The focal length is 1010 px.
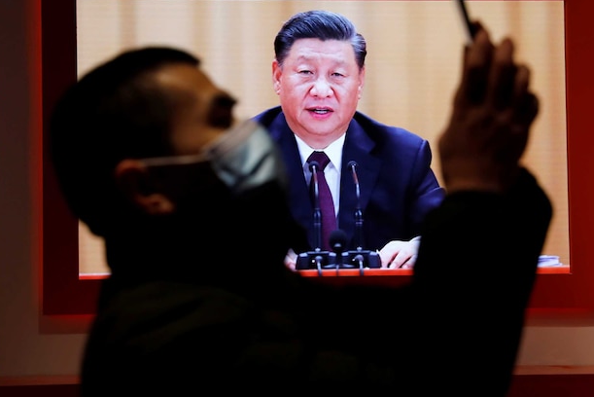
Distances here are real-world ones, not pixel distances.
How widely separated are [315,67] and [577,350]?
103 inches

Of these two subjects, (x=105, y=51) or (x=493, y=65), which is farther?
(x=105, y=51)

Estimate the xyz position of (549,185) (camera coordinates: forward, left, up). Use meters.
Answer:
(6.73, -1.69, 0.09)

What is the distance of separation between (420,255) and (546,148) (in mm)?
6054

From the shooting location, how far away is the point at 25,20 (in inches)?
264

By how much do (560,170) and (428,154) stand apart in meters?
0.92

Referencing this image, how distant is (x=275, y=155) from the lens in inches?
41.4

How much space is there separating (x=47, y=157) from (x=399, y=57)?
2.38 metres

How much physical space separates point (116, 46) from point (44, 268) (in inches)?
59.3

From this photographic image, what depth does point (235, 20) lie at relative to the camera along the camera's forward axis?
21.7 feet

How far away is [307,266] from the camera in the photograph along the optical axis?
6472 millimetres

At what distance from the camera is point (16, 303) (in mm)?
6699

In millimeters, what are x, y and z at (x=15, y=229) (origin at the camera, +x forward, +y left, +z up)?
(6665, 1845, -200)

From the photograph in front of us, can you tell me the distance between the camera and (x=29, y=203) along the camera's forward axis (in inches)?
263

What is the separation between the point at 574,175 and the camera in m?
6.77

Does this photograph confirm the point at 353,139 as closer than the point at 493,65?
No

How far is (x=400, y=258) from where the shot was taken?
6.46 m

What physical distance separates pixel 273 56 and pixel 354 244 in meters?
1.33

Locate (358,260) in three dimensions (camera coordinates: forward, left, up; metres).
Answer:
(6.48, -0.39, -0.39)

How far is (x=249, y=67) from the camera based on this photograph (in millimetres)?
6581
